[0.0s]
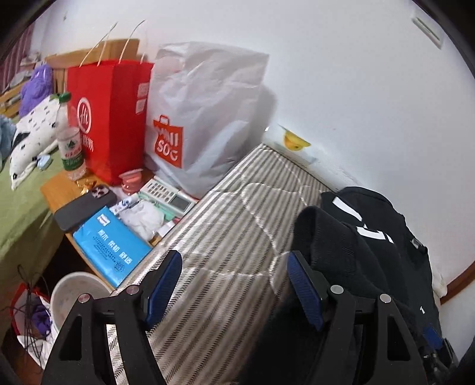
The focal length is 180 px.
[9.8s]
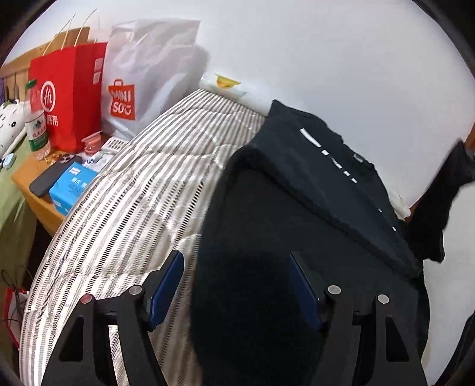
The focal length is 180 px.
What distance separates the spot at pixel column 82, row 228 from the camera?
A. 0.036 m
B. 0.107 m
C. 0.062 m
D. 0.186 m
B.

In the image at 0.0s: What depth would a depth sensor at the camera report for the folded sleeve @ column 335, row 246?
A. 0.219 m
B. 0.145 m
B.

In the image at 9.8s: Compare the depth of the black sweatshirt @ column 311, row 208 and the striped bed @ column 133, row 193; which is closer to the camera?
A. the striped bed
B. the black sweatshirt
A.

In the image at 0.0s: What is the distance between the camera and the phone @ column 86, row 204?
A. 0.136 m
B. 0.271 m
B.

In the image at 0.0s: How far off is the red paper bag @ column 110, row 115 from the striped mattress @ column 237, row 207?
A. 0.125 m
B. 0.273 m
B.

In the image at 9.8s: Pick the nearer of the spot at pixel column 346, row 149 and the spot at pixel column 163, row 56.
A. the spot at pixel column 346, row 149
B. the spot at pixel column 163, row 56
B.

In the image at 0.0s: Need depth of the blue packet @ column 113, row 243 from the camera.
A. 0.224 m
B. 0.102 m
A.

